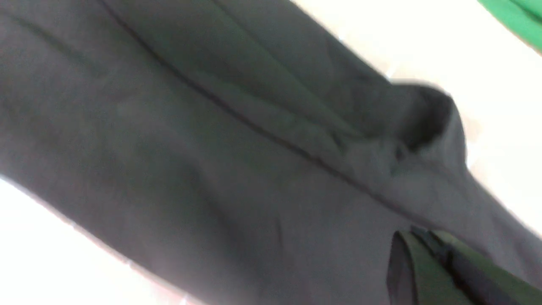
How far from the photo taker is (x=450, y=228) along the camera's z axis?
30.1 cm

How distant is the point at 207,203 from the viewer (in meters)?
0.277

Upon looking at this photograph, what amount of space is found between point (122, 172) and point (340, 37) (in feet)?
0.606

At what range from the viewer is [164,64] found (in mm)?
269

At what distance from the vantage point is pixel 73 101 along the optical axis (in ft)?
0.862

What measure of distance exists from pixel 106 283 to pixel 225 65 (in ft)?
0.581

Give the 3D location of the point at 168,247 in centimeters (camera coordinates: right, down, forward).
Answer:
(-7.8, 6.3, 27.4)

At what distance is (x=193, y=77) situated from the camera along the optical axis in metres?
0.271

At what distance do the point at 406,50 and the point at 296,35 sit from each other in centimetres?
8.5

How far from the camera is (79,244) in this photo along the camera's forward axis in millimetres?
272

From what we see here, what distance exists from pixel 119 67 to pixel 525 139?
1.027 ft

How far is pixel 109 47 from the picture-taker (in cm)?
26.5

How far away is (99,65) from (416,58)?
230 millimetres

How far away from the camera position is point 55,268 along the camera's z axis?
0.270 metres

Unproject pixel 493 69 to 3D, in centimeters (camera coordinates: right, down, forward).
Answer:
(16.8, -7.0, 30.1)

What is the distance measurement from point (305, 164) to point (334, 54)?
8.5 cm

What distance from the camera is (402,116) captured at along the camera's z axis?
0.292 meters

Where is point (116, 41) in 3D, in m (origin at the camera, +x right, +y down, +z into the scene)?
(-0.111, -0.081, 0.265)
